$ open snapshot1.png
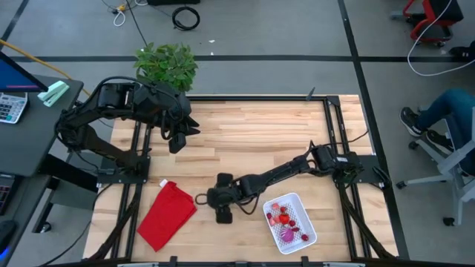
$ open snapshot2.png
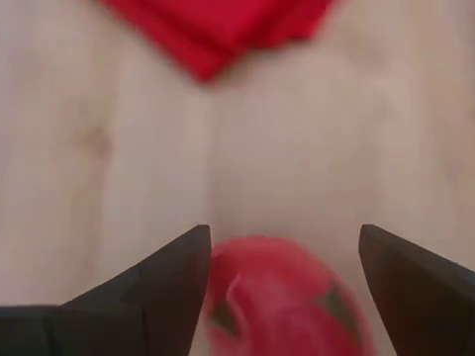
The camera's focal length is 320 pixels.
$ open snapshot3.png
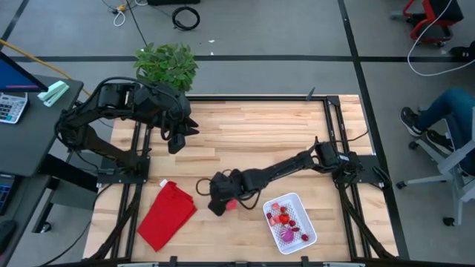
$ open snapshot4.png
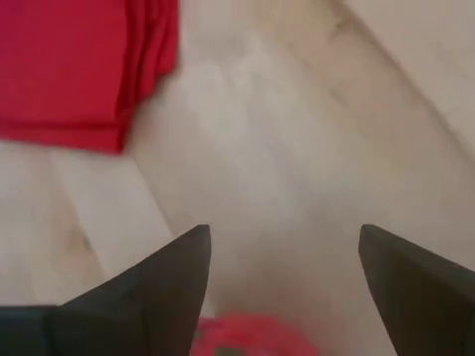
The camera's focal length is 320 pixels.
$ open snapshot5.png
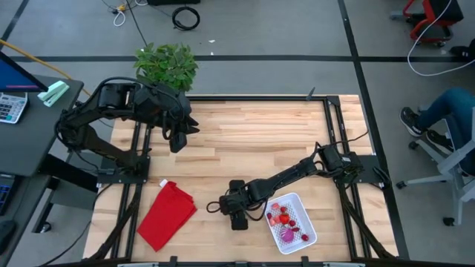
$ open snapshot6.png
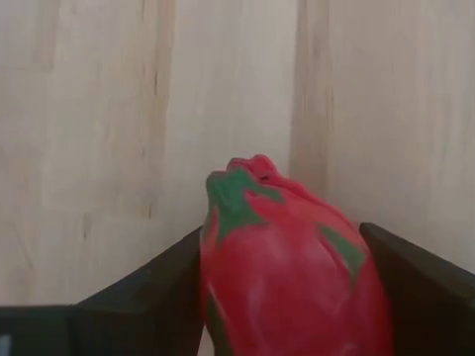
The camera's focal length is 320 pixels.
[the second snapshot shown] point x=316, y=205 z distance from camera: 0.14 metres
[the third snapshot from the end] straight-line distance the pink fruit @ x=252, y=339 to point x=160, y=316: 0.10 metres
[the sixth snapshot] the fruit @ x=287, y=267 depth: 0.07 metres
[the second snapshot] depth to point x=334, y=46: 0.15 metres
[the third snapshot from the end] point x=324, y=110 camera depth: 0.15 metres
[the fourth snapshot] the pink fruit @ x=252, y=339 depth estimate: 0.15 metres
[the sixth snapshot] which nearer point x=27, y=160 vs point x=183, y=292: point x=183, y=292
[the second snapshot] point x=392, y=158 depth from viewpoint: 0.14 metres
